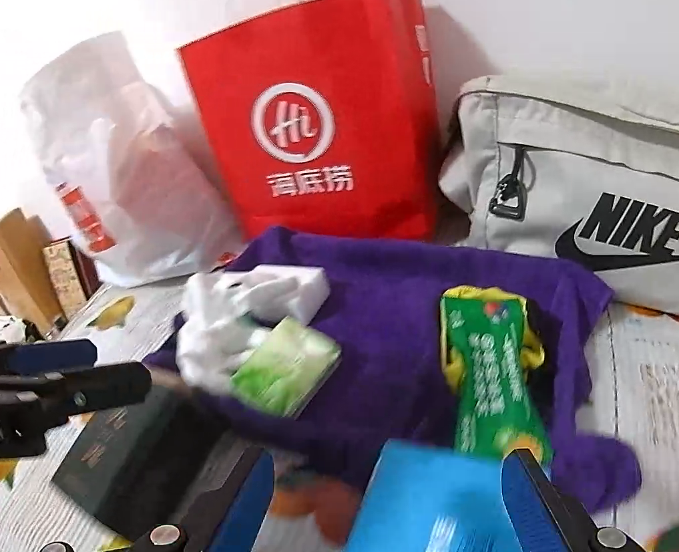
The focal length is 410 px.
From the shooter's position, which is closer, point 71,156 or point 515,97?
point 515,97

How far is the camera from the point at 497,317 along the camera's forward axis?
0.856 ft

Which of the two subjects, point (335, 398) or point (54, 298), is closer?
point (335, 398)

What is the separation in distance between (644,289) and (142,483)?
1.354 ft

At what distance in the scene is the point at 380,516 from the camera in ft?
0.538

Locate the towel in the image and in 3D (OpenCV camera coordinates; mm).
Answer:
(393, 327), at (45, 43, 341)

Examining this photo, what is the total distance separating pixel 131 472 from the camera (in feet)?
0.708

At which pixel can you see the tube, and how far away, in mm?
(487, 374), 229 mm

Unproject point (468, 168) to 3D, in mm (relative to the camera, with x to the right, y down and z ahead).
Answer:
(117, -104, 364)

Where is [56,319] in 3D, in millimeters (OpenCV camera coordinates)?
(-589, 58, 702)

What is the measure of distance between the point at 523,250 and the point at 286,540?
0.299 meters

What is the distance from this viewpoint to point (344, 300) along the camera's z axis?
15.22 inches

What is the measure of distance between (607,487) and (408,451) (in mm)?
123

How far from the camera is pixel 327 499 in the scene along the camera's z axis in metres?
0.234

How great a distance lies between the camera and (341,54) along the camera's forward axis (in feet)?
1.085

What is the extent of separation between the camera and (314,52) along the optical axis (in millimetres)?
336

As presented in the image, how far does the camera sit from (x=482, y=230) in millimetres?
357

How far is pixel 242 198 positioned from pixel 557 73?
383mm

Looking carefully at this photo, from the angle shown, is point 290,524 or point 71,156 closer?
point 290,524
